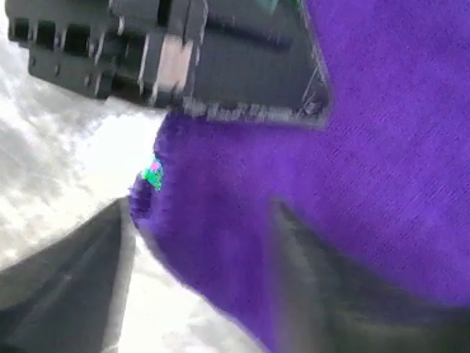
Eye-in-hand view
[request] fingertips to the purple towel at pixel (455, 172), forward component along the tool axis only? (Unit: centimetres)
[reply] approx. 2.3 centimetres
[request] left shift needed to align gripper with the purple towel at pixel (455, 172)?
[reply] no
